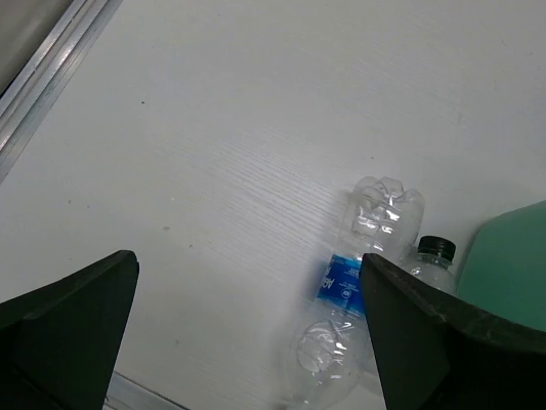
Distance of point <290, 361> from the lens? Answer in cm. Round it.
Answer: 37 centimeters
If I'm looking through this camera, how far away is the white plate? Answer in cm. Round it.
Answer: I can't tell, because I don't see any white plate.
Point <82, 186> — depth? Answer in cm. Round it.
Answer: 37 centimeters
Check whether the distance from the camera to the black-capped bottle is below 70 centimeters. (yes/no)
Answer: yes
What distance separates the blue-label bottle at <342, 284> from point <2, 169>? Answer in cm. Round it.
Answer: 33 centimeters
